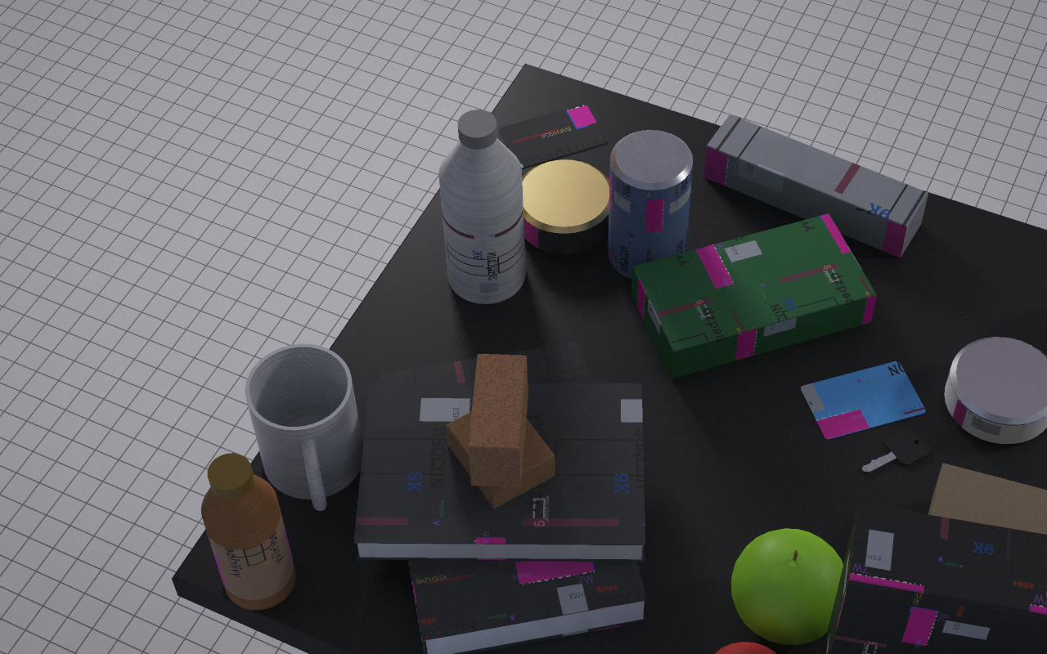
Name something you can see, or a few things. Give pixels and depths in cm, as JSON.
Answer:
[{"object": "card", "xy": [553, 135], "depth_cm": 157.0}, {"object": "box", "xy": [498, 420], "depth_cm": 121.6}]

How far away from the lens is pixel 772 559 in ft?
3.975

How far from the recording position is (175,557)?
2166 millimetres

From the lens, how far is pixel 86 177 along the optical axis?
8.428 ft

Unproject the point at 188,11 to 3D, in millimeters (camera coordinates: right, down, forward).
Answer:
(-537, -507, 2789)

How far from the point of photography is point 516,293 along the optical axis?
1.459m

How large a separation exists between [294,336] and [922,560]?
4.719 feet

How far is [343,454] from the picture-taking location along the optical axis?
131.4 cm

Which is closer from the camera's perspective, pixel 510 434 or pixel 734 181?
pixel 510 434

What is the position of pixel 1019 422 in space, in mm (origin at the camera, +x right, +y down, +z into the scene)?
(379, 73, 1328)

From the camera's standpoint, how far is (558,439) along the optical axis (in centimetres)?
129.8

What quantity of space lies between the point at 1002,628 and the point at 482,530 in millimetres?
377

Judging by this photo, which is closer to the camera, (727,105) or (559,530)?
(559,530)

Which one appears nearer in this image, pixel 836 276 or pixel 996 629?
pixel 996 629

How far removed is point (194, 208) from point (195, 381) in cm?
31.3

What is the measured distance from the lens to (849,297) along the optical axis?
140.0cm

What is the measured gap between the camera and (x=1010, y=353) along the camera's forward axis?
1.365 m

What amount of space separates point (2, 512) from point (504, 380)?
3.905 feet
